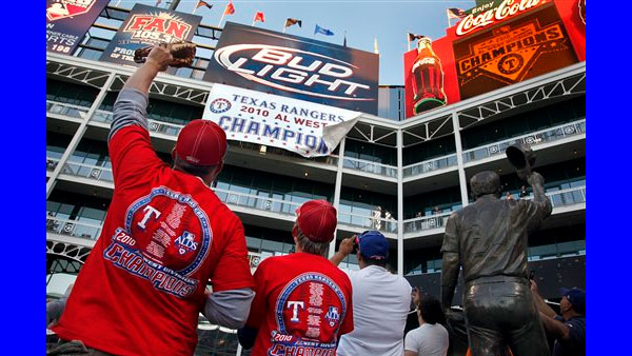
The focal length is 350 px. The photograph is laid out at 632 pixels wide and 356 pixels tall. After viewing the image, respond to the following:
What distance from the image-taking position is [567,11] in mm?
20703

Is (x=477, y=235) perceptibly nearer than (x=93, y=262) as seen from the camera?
No

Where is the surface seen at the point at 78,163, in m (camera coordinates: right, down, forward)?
(-12.42, -0.74, 18.38)

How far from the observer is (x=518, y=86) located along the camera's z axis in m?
19.4

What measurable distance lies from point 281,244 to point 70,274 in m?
10.6

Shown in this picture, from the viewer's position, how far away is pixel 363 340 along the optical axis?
2.80 metres

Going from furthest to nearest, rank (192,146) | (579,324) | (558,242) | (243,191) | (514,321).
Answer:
1. (243,191)
2. (558,242)
3. (579,324)
4. (514,321)
5. (192,146)

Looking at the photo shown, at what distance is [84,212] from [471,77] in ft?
78.2

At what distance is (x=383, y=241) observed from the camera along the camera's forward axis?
312 cm

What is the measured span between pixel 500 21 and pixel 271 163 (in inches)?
690

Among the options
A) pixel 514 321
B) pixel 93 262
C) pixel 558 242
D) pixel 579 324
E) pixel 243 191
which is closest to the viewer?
pixel 93 262

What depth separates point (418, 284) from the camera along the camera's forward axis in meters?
15.7

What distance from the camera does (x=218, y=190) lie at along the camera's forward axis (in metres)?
18.9

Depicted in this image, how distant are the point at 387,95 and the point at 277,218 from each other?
13815mm

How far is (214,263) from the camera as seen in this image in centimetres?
155

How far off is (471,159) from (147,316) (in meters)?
20.3

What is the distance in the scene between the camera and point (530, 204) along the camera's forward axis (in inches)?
120

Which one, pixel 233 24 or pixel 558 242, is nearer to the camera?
pixel 558 242

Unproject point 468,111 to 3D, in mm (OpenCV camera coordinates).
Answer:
(9103, -4000, 21016)

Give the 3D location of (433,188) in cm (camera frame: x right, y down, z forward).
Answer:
(719, 61, 2150)

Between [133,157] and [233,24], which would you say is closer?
[133,157]

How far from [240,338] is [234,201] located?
17.1m

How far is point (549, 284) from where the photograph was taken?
44.2 feet
